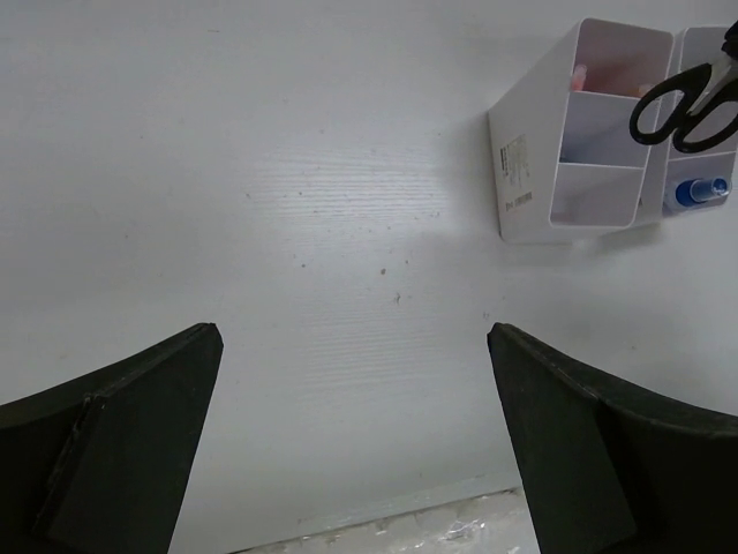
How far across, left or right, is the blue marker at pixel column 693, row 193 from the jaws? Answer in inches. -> 11.3 to the right
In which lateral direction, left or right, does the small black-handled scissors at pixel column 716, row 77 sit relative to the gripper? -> right
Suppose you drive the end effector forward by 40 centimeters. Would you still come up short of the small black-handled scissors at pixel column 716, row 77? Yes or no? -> No
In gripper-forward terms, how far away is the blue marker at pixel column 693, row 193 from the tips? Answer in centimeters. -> 22.4
